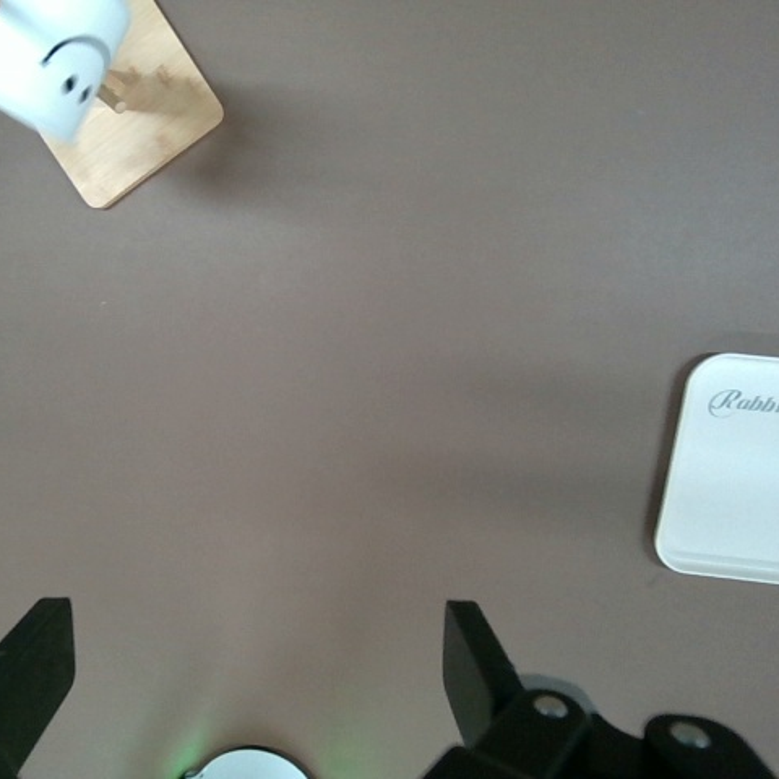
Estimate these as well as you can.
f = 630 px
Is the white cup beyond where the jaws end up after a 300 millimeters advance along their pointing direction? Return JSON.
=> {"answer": false}
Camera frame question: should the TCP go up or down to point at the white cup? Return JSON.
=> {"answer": "up"}
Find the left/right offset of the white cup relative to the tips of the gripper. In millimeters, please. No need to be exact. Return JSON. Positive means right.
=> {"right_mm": -128}
